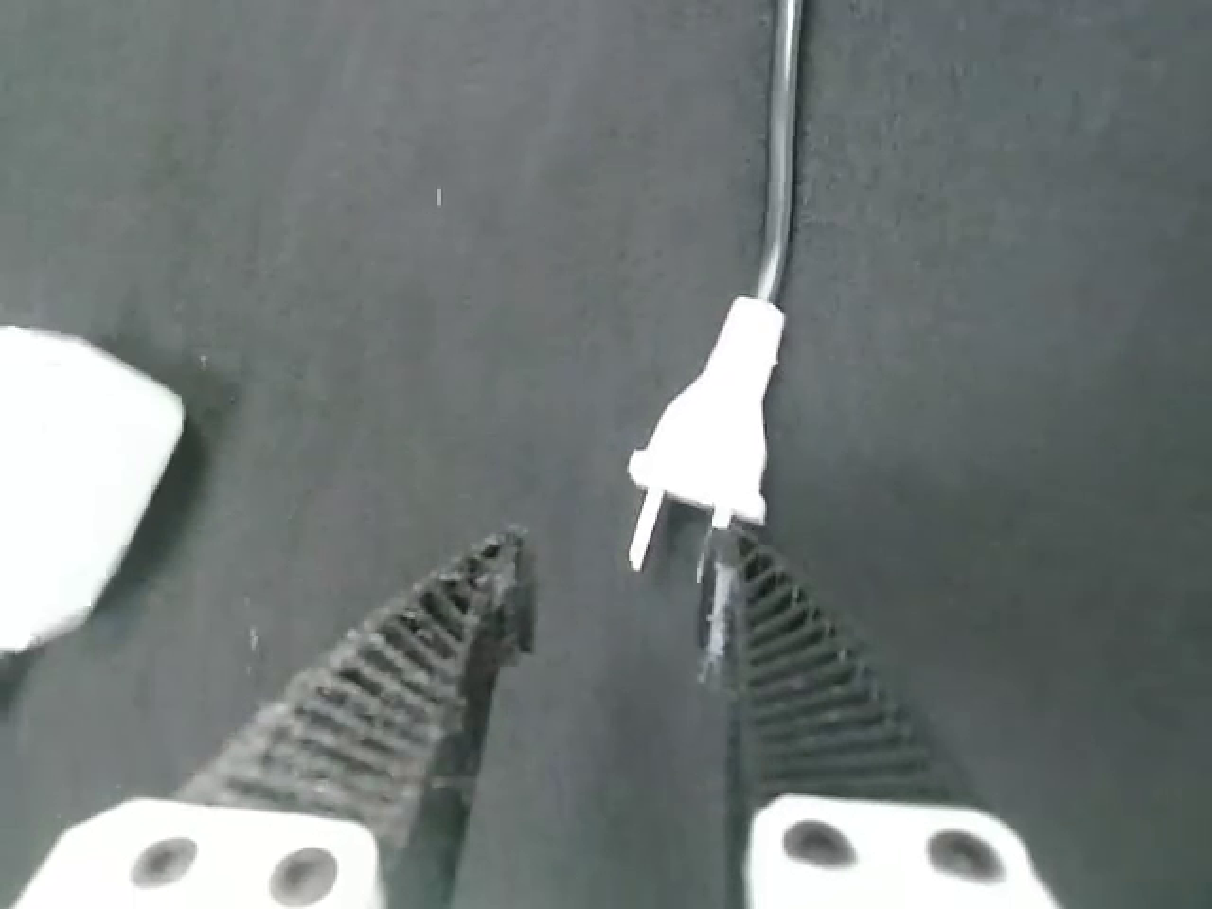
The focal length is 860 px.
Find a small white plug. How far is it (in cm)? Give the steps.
Pixel: (705, 455)
Edges: (655, 430), (764, 441)
Size in pixels = √((764 − 655)² + (441 − 430)²) = 110 px
Actual size ≈ 2.0 cm
Distance from the camera = focal length × actual size ÷ size in pixels = 860 × 2.0 ÷ 110 = 15.6 cm
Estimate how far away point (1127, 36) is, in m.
0.155
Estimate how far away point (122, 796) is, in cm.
17.4
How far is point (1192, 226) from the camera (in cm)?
15.5
